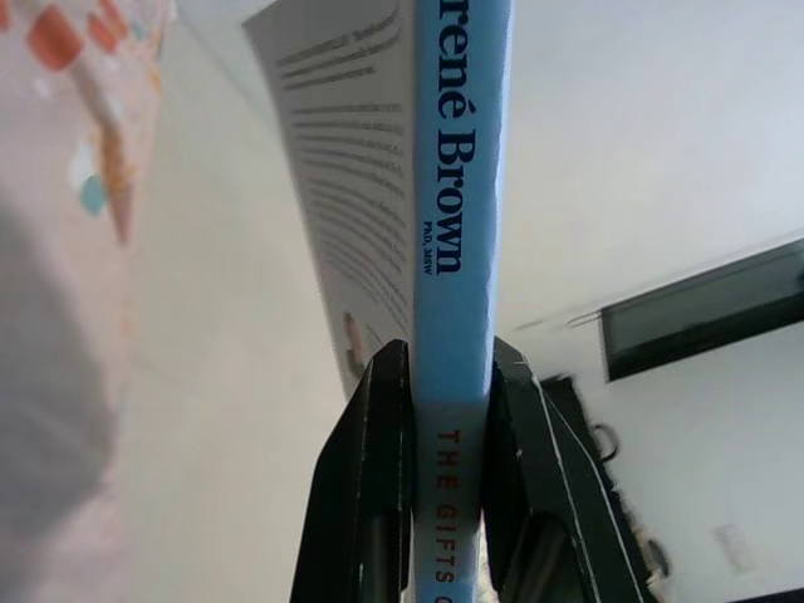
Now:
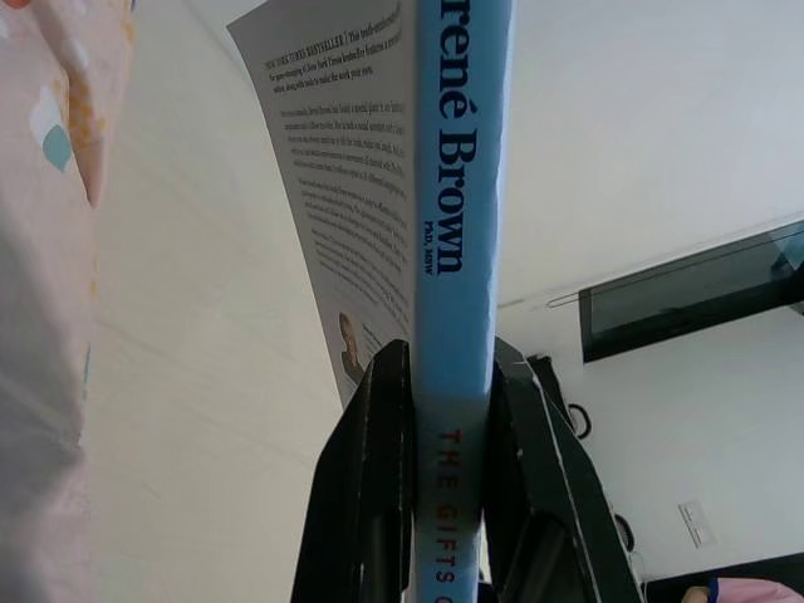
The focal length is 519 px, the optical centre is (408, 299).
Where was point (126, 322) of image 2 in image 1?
[155, 355]
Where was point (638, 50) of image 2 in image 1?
[643, 72]
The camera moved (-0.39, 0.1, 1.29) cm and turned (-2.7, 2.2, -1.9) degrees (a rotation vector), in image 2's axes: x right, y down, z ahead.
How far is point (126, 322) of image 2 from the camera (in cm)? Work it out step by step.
In image 1: (155, 355)
Lens distortion: small
Corrected for the turn = (155, 355) rotated by (2.7, -2.2, 1.9) degrees = (129, 322)
Parallax in x = 129 - 126 = 3 px, too small to triangulate
Estimated depth ≈ 37.1 cm
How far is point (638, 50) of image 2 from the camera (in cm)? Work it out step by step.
In image 1: (643, 72)
Lens distortion: small
Corrected for the turn = (643, 72) rotated by (2.7, -2.2, 1.9) degrees = (632, 54)
Parallax in x = 632 - 638 = -6 px, too small to triangulate
Estimated depth ≈ 90.4 cm
